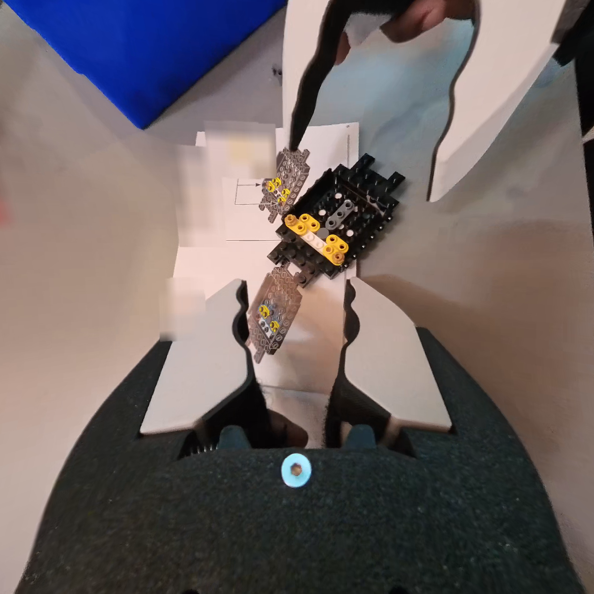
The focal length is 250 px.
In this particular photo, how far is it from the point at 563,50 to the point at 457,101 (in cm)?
4.6

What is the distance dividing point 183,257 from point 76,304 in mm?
89

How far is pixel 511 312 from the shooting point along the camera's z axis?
14.3cm

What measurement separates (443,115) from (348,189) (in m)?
0.090

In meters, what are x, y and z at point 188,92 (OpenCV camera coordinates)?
(-0.095, -0.179, 0.219)

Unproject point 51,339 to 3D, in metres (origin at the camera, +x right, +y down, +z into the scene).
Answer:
(-0.180, 0.031, 0.183)

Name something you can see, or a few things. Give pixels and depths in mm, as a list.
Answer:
- blue box (144, 48): 177 mm

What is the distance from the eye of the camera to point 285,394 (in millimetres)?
150

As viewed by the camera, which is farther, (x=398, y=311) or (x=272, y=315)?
(x=272, y=315)

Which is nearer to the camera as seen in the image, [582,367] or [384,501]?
[384,501]

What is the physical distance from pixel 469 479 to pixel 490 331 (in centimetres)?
12.0

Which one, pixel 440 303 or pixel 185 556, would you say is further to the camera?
pixel 440 303

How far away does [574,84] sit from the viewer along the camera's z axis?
0.169 m

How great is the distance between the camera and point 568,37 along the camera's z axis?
0.087 meters

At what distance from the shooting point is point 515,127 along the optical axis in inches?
6.61

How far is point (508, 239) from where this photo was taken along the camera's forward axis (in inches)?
6.01

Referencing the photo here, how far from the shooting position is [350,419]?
0.075m

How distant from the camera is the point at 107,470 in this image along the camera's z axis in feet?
0.177
